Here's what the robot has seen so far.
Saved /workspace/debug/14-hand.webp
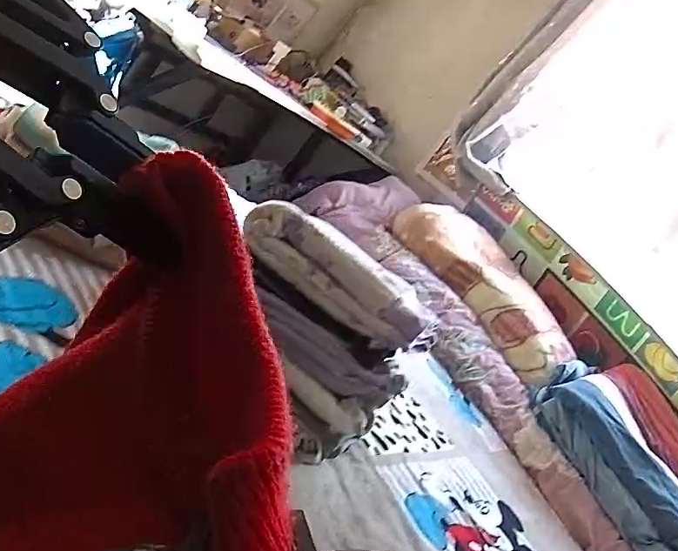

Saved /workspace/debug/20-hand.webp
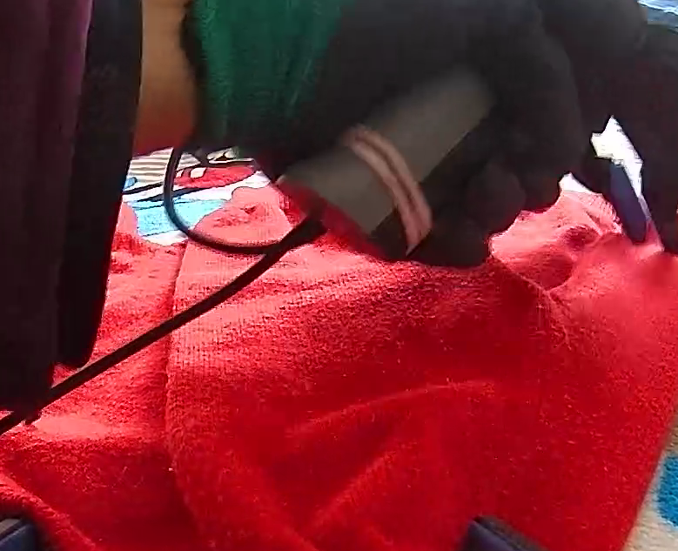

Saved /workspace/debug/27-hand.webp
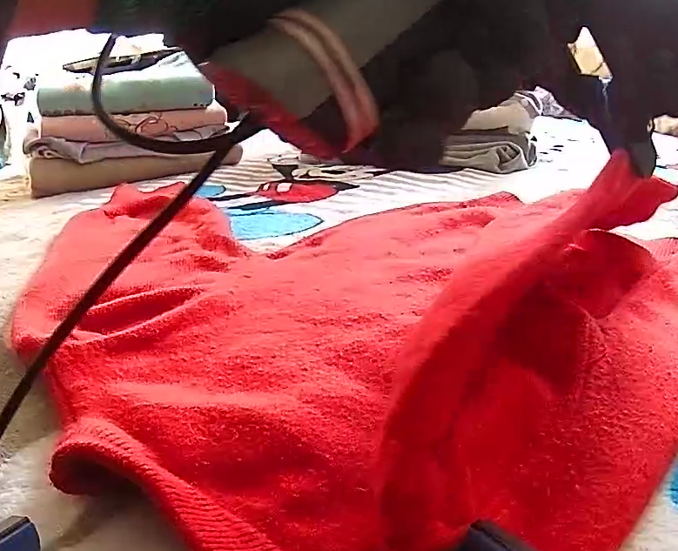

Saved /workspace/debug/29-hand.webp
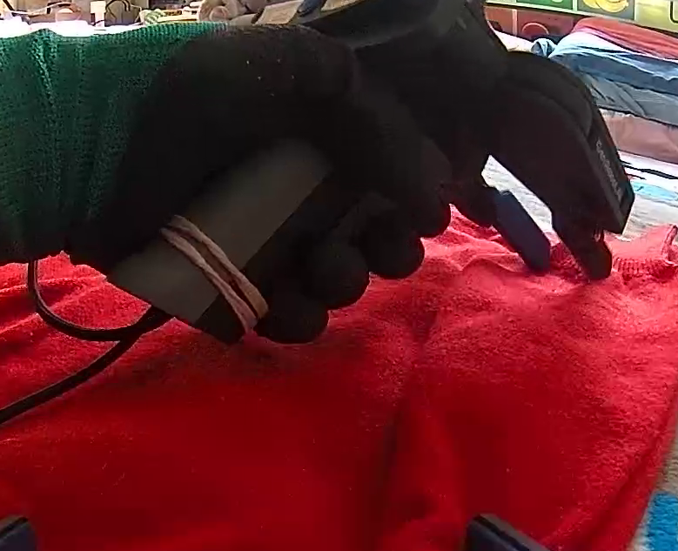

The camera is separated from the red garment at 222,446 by 0.5 feet.
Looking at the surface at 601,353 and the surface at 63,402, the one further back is the surface at 601,353.
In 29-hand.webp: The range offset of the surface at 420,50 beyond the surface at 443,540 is 0.2 feet.
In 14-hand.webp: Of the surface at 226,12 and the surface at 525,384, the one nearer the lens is the surface at 525,384.
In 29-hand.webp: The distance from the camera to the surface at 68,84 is 0.5 feet.
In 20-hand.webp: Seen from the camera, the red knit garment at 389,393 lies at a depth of 0.6 feet.
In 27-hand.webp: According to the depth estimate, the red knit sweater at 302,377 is 0.7 feet from the camera.
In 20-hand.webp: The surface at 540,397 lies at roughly 0.6 feet from the camera.
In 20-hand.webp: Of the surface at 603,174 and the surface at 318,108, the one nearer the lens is the surface at 318,108.
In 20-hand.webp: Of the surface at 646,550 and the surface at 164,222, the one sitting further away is the surface at 164,222.
